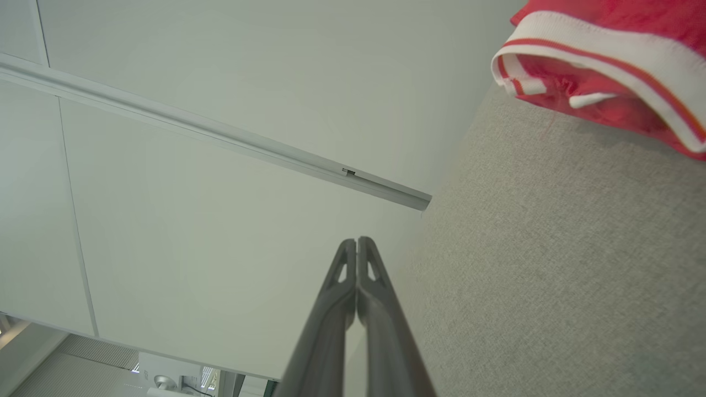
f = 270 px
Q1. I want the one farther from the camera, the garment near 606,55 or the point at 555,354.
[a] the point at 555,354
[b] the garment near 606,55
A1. a

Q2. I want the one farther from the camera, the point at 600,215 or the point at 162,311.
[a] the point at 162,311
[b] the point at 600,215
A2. a

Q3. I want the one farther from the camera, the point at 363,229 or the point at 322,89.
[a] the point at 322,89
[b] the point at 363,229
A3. b

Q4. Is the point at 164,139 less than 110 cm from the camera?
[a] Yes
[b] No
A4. a

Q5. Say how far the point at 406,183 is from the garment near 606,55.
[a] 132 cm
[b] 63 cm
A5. b

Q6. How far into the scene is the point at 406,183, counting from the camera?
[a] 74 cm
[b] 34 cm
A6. a

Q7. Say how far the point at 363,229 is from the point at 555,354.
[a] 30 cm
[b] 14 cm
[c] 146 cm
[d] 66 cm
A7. d

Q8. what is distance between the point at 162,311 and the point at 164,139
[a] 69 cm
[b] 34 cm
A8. a

